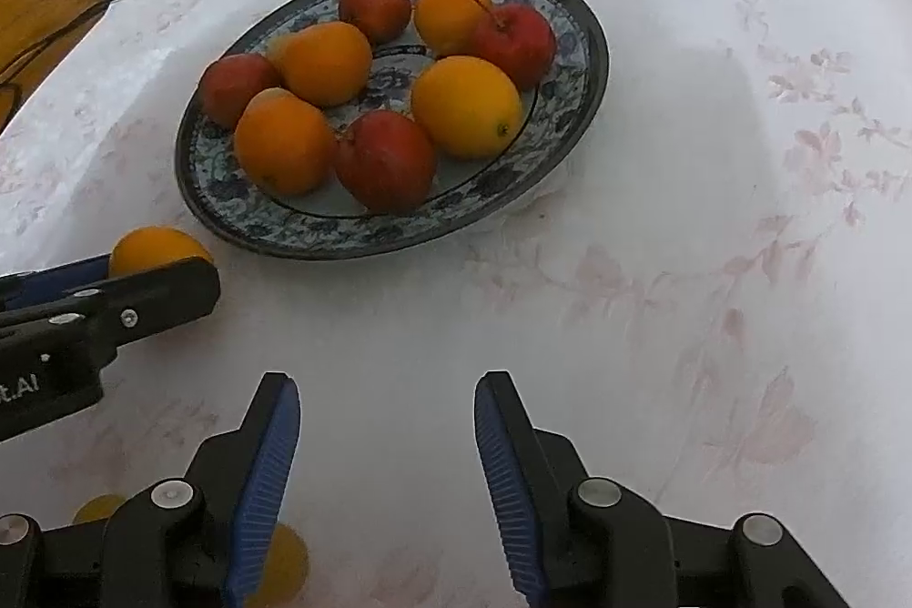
Which way could the yellowish fruit located at x=467, y=102 slide in the image and risk hitting the orange located at x=285, y=143, right or left?
left
In a left-right mirrored copy of the photo, which side of the orange located at x=285, y=143 is the yellowish fruit located at x=467, y=102 on, left or right?
left
